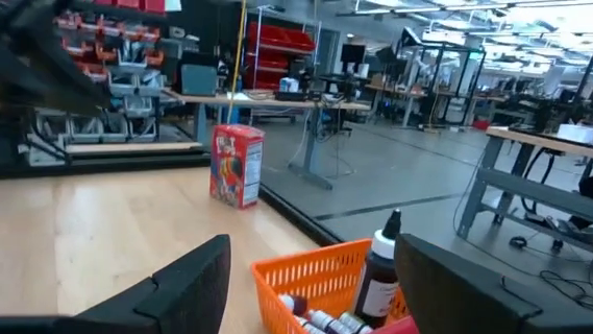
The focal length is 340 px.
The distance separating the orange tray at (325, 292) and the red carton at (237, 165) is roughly 24.4 centimeters.
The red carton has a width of 8.3 centimeters.
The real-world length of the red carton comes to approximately 12.5 centimeters.
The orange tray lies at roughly 34.6 centimeters from the camera.
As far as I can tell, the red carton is 51.0 centimeters from the camera.
